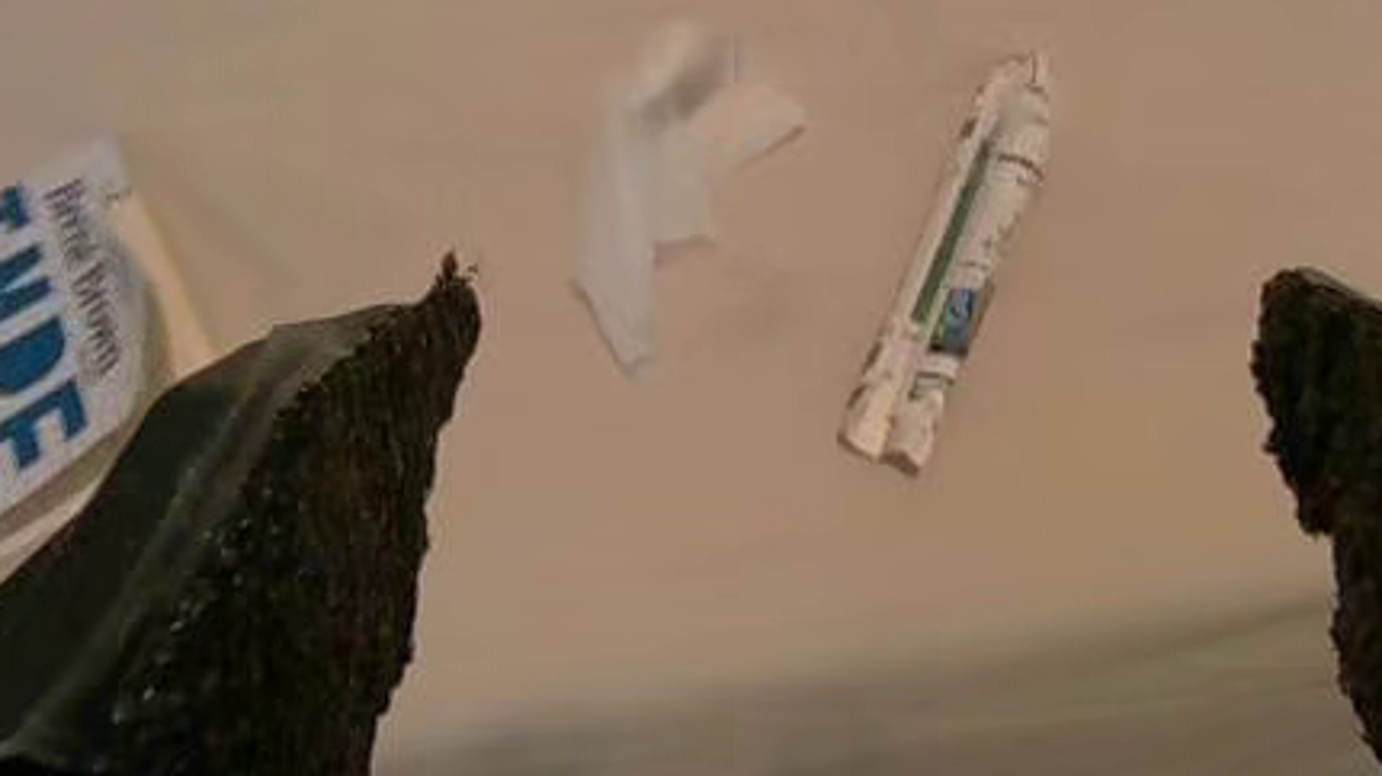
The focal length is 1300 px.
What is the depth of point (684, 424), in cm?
38.7
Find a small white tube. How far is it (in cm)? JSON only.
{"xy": [950, 254], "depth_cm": 39.6}
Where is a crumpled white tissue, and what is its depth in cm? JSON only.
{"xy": [674, 155], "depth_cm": 43.2}
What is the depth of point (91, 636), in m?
0.062
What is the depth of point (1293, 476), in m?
0.104
